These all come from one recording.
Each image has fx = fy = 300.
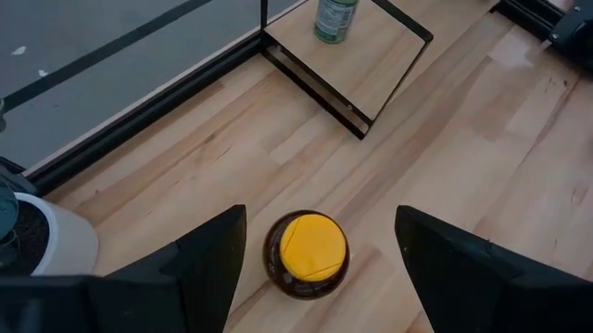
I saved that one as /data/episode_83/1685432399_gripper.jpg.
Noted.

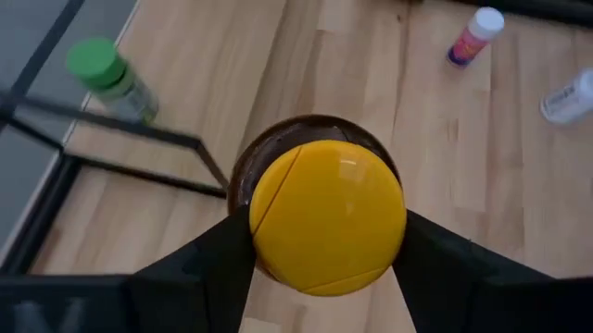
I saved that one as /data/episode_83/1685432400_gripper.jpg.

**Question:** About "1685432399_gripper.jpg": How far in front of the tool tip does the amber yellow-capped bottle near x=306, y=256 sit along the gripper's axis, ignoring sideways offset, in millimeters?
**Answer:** 80

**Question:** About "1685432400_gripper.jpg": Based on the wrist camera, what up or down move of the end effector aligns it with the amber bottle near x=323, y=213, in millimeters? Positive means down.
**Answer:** -15

